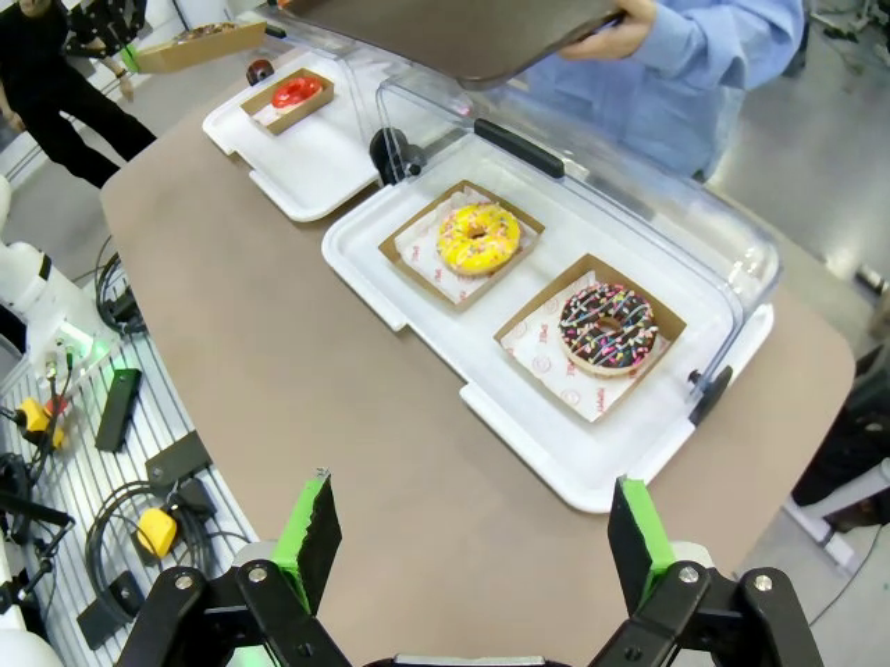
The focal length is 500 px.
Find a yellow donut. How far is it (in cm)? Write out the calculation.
Position in the image: (480, 235)
Opposite edges: (438, 239), (519, 239)
Span in the image = 519 - 438 = 81 px
Physical span ≈ 9.0 cm
Distance = focal length * physical span / span in the image = 500 * 9.0 / 81 = 55.6 cm
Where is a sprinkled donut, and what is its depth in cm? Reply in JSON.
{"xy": [607, 323], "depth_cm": 45.8}
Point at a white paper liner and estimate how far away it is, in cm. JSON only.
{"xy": [533, 343], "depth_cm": 49.7}
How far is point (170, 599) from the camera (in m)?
0.081
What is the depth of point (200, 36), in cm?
45.0
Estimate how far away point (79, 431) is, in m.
0.733
